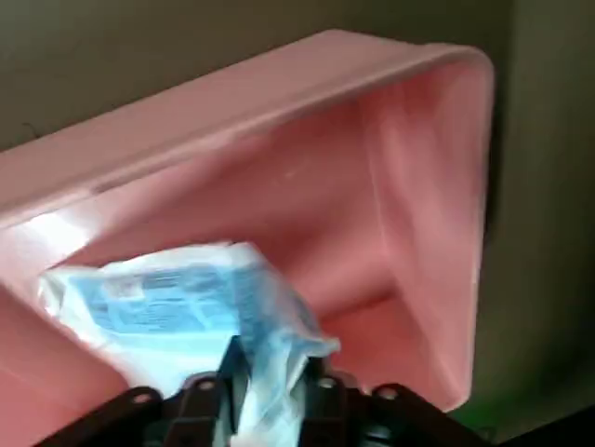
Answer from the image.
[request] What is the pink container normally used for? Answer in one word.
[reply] Storage
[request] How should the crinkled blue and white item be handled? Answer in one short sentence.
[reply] Grip it gently so that it doesn't tear.
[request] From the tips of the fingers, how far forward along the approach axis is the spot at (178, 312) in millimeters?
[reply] 37 mm.
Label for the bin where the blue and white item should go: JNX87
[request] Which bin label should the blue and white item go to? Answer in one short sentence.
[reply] It should go to the bin labelled JNX87.
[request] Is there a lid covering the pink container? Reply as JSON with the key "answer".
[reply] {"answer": "no"}
